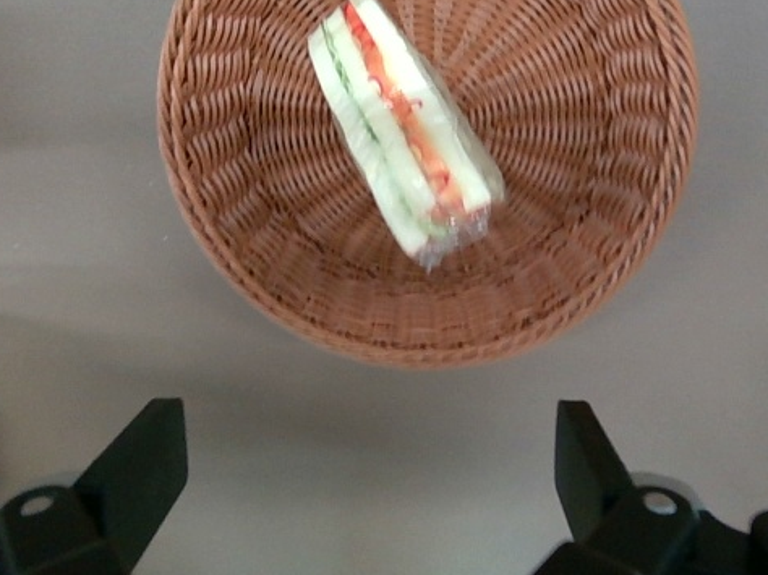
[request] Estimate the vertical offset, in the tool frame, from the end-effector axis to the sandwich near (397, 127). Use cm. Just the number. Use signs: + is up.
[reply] +6.7
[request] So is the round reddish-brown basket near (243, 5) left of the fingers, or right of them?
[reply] left
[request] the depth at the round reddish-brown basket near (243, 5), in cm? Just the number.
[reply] 34.4
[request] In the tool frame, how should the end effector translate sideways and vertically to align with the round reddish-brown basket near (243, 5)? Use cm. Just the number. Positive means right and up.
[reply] (-8.5, +13.1)
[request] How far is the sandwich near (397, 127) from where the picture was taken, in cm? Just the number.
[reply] 29.7
